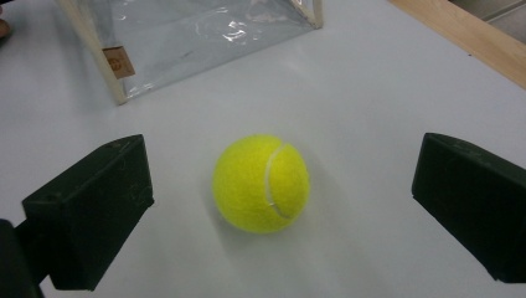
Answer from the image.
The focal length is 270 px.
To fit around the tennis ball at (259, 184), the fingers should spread 6.1 centimeters.
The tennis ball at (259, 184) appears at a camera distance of 15.6 centimeters.
